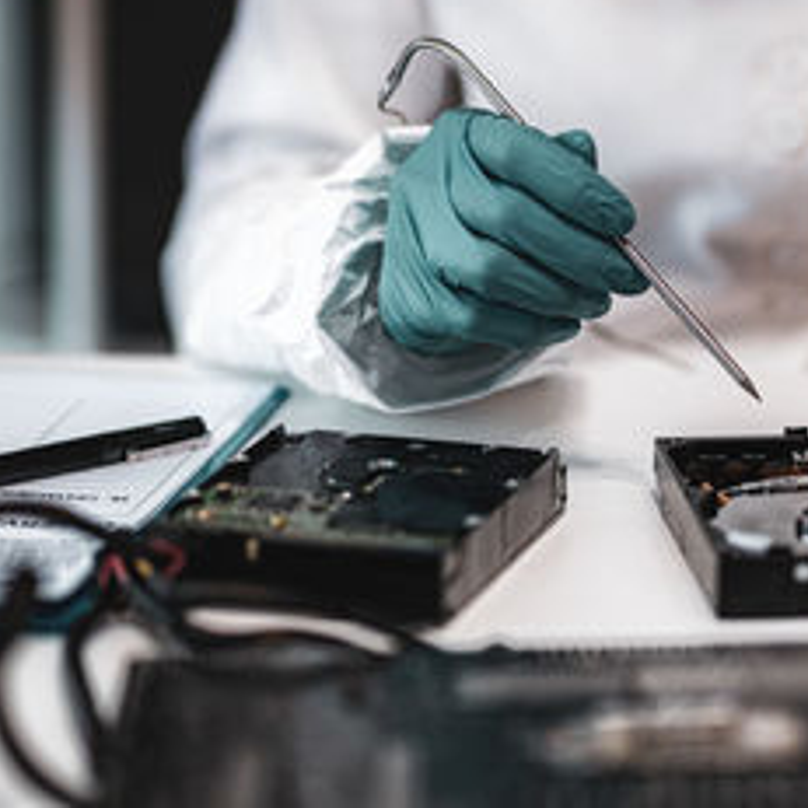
Measured end to end, the disassembled computer part located at [369, 519] is approximately 5.2 inches.
The disassembled computer part located at [369, 519] appears at a camera distance of 31.2 inches.
